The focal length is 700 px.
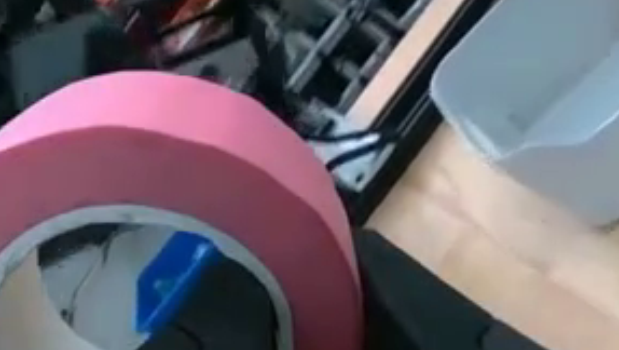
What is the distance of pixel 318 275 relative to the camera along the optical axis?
0.282 feet

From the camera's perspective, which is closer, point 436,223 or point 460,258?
point 460,258

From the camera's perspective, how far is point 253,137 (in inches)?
3.49

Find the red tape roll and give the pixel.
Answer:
(134, 277)

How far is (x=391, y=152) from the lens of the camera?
23.61 inches

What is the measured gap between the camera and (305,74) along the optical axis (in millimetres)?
2203

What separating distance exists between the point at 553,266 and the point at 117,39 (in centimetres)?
31.2

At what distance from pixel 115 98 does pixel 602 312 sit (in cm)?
33.9

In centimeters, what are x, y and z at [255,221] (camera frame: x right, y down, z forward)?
(-0.7, 0.5, 8.3)

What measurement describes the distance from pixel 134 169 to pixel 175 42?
0.138 m

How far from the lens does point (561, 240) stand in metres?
0.420

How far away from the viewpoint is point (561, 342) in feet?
1.244

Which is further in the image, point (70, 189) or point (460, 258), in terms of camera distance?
point (460, 258)

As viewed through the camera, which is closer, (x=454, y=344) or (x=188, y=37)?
(x=454, y=344)

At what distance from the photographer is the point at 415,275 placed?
90 millimetres

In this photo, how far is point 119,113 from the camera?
82 millimetres

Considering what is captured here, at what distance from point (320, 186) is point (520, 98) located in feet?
1.381

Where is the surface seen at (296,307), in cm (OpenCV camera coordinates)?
(-0.2, 1.6, 8.7)
